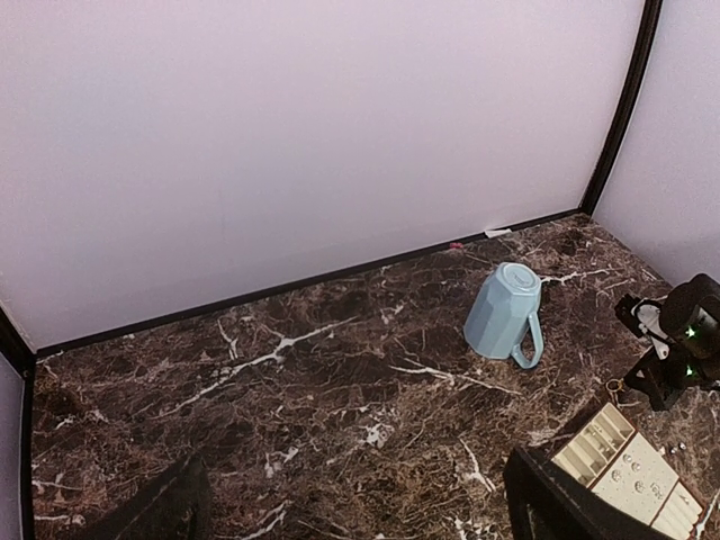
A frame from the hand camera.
Comparing the spot at (487, 138) with the spot at (258, 440), the object at greater depth is the spot at (487, 138).
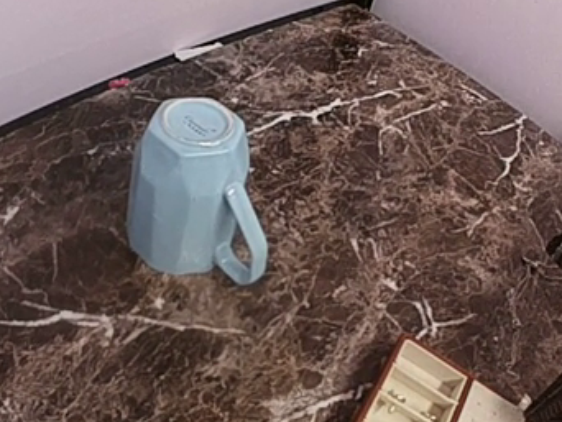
Comparing the spot at (459, 76) with the spot at (79, 22), the object at greater depth is the spot at (459, 76).
